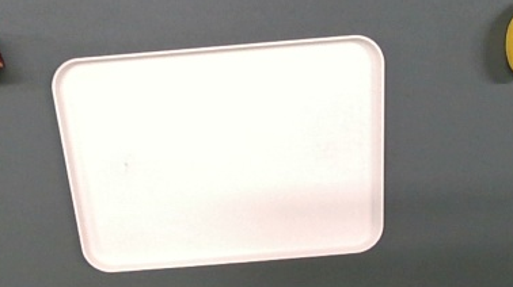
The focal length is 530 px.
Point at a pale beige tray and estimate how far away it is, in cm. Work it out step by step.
Position in the image: (217, 153)
Edge pixels: (66, 168), (384, 142)
Size in pixels = sqrt((384 - 66)^2 + (168 - 142)^2) = 319 px
Real size: about 37.6 cm
Distance = focal length * real size / size in pixels = 530 * 37.6 / 319 = 62.5 cm
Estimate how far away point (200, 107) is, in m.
0.609
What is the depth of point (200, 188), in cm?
63.4
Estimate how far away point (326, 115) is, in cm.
61.2
